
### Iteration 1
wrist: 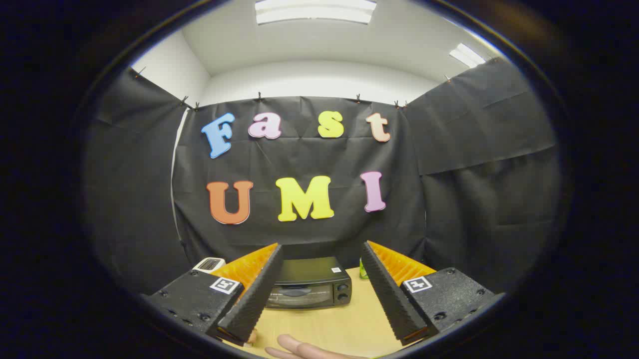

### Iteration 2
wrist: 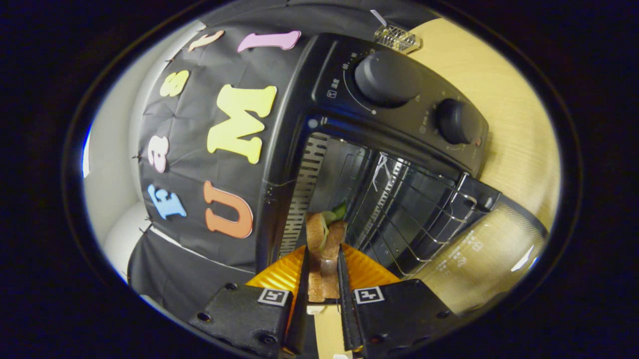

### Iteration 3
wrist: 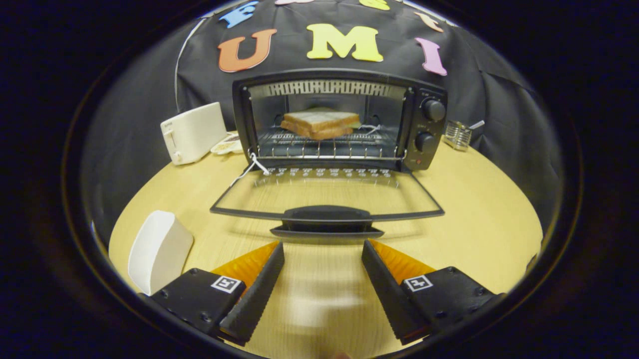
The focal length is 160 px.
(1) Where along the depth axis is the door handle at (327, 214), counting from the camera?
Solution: About 5.8 inches.
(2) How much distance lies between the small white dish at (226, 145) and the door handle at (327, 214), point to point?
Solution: About 15.0 inches.
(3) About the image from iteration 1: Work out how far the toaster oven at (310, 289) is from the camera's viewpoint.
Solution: About 16.2 inches.
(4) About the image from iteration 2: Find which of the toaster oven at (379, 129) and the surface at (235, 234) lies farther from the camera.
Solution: The surface at (235, 234).
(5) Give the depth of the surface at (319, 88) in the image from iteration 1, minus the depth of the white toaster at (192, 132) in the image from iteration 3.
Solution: 42.7 inches.
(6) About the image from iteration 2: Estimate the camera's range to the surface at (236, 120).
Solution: About 22.0 inches.
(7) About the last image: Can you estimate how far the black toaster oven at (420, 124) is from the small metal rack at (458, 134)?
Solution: About 14.5 inches.
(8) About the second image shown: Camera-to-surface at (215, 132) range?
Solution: About 22.8 inches.
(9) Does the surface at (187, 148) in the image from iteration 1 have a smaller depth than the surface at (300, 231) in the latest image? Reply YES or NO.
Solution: NO.
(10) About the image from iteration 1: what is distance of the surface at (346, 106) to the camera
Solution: About 49.3 inches.
